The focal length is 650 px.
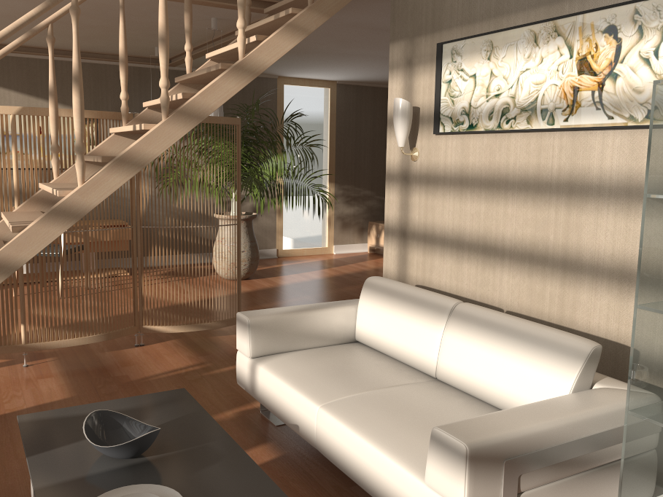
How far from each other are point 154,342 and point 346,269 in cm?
358

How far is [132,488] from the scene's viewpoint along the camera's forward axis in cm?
207

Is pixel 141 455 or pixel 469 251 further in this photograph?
pixel 469 251

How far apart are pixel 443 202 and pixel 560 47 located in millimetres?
1052

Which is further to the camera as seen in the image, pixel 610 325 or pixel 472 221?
pixel 472 221

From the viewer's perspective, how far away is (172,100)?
3.58 m

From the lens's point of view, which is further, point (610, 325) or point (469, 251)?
point (469, 251)

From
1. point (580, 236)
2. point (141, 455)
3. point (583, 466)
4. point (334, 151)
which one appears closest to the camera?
point (583, 466)

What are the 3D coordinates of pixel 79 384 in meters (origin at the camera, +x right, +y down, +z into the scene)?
(-1.50, 0.81, 3.87)

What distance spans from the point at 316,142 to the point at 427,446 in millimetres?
7007

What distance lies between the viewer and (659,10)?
94.5 inches

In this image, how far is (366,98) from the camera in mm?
9158

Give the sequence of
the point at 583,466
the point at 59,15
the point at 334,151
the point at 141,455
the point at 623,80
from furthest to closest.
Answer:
the point at 334,151 > the point at 59,15 > the point at 623,80 > the point at 141,455 > the point at 583,466

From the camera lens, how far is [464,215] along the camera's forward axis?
342cm

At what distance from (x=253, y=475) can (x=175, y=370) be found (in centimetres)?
208

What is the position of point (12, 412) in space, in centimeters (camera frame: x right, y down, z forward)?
(-169, 87, 344)

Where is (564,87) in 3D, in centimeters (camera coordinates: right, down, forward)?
(101, -70, 280)

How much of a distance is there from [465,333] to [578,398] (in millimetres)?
648

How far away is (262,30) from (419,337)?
2346 millimetres

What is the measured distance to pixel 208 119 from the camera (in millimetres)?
4537

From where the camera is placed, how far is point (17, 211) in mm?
3858

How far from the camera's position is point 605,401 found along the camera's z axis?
2158mm

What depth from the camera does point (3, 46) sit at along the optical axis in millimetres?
6810
